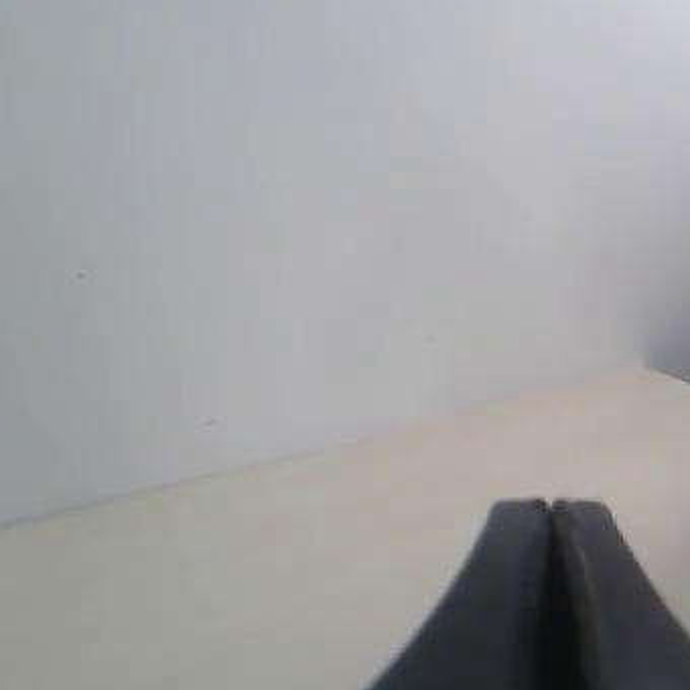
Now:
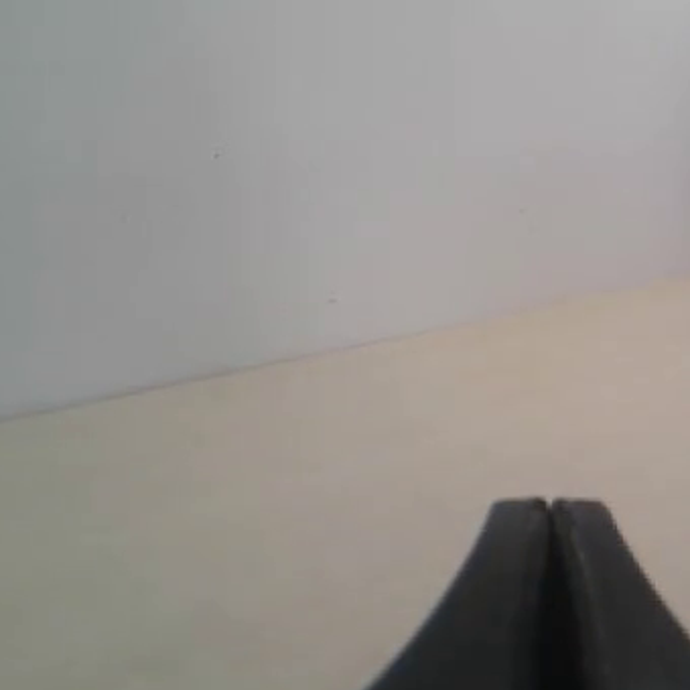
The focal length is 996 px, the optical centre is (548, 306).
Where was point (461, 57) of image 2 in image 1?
[353, 165]
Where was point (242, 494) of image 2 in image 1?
[92, 662]
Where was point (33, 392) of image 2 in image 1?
out of view
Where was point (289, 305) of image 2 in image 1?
[161, 429]
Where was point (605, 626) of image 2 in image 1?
on the gripper
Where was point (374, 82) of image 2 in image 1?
[258, 192]
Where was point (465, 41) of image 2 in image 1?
[357, 148]
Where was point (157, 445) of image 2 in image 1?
[0, 602]
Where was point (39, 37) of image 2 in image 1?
out of view
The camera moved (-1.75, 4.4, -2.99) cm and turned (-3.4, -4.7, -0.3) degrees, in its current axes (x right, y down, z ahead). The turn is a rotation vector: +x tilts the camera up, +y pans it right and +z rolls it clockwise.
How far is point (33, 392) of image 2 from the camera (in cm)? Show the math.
Same point in image 1: out of view, so can't triangulate
Estimated depth ≈ 67.6 cm
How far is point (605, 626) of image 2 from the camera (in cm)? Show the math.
Same point in image 1: it moves with the camera, so can't triangulate
Estimated depth ≈ 8.7 cm
